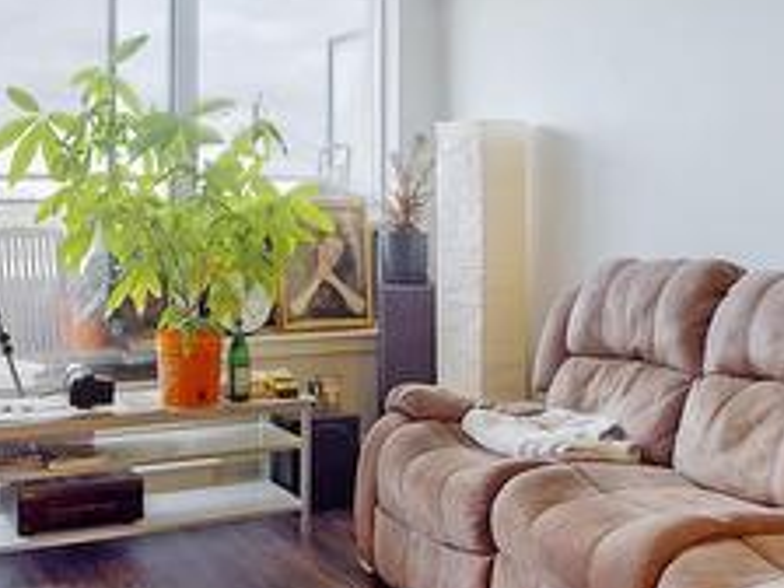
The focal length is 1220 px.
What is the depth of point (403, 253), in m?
5.098
